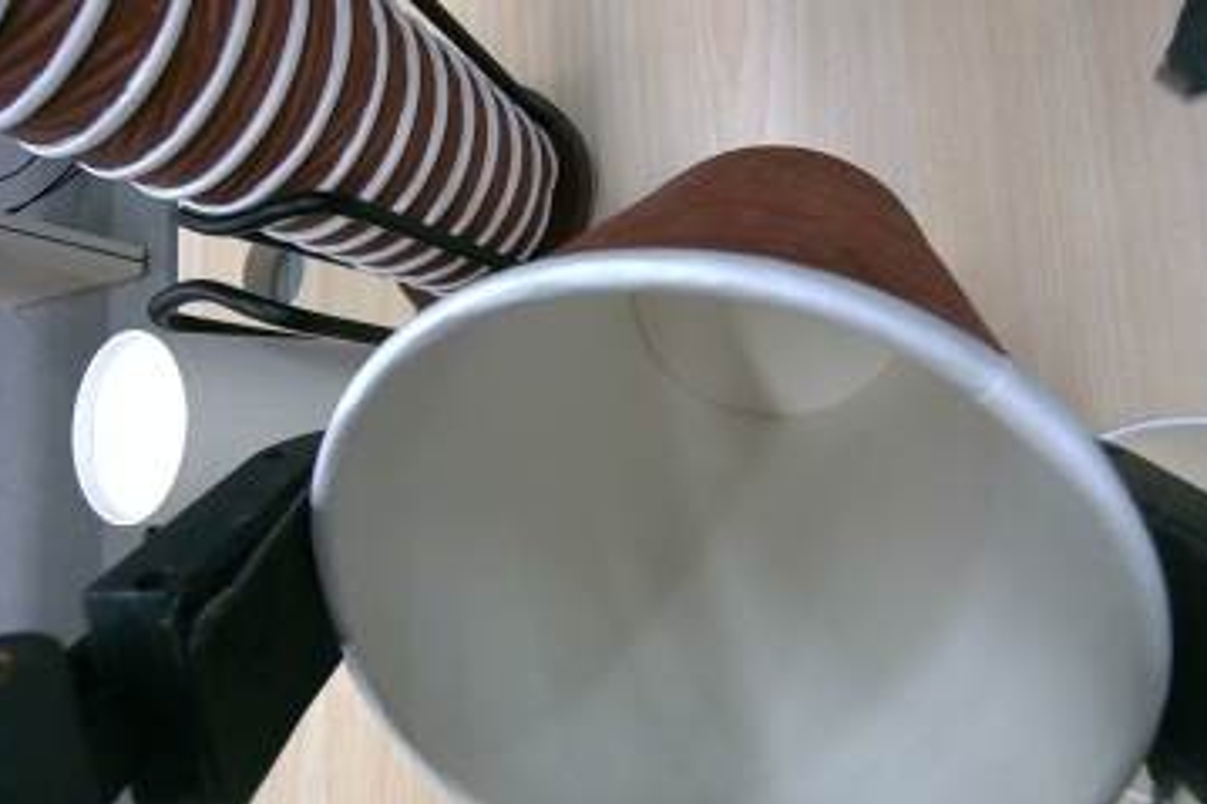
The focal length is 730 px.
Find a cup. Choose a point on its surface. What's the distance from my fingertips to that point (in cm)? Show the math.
Where the fingertips would meet: at (683, 453), depth ≈ 11.4 cm
Cup: at (737, 560), depth ≈ 12.1 cm
Forward = object depth − fingertip depth = 12.1 − 11.4 = 0.7 cm
Right of the fingertips ≈ 1.0 cm
Down from the fingertips ≈ 1.8 cm
Distance = √(forward² + right² + down²) = √(0.7² + 1.0² + 1.8²) = 2.2 cm
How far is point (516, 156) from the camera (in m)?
0.272
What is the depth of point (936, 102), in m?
0.249
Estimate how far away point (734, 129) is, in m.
0.281
